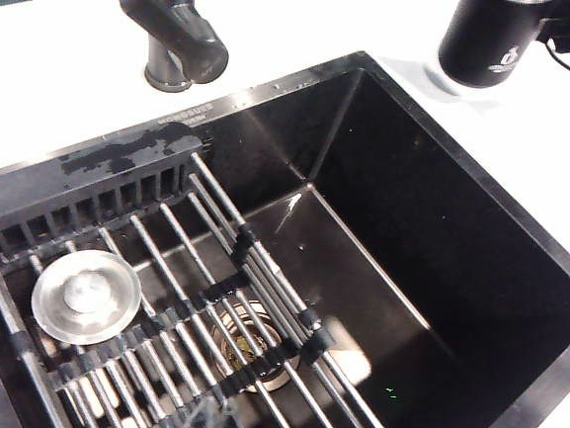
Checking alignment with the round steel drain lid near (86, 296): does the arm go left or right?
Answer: Left, as far as I can tell.
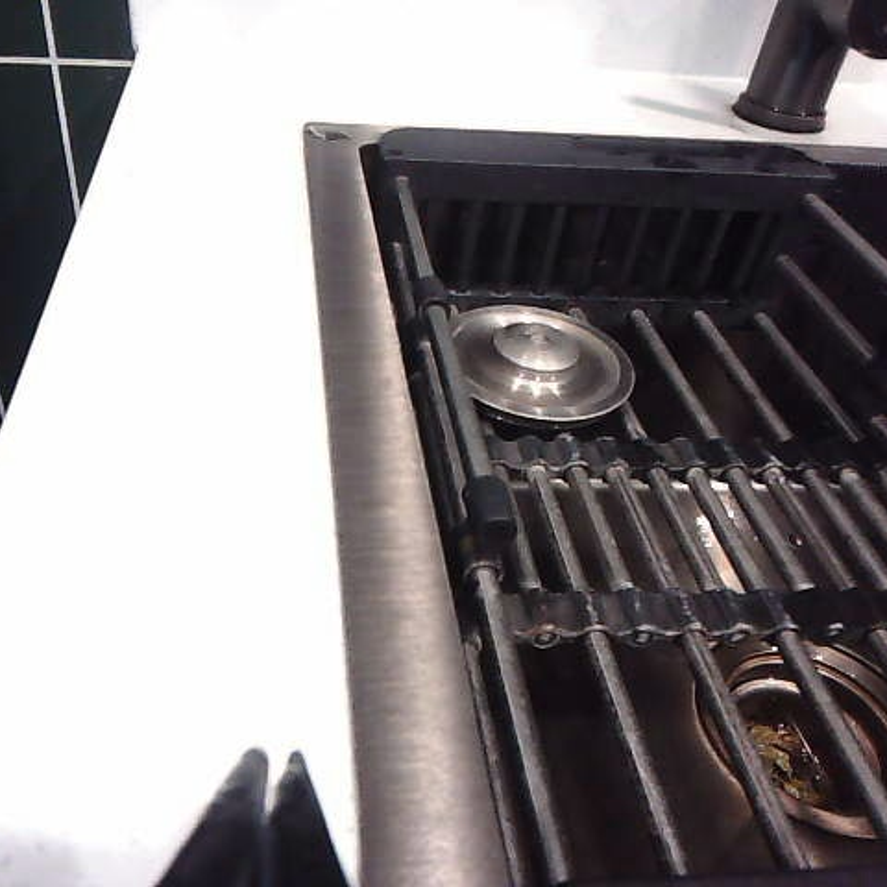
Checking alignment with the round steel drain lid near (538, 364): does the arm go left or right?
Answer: Right, as far as I can tell.
